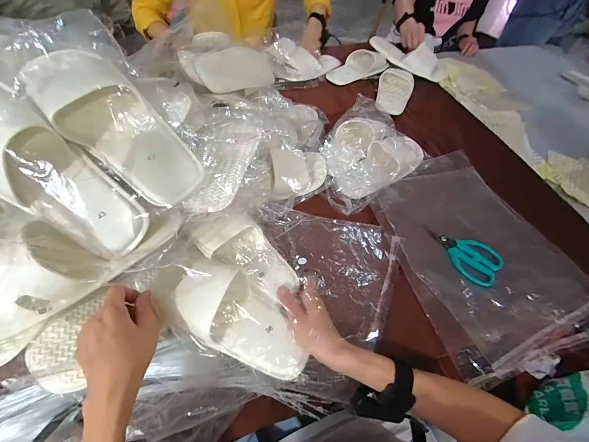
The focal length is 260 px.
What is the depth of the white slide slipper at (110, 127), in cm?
34.2
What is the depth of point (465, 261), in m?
0.49
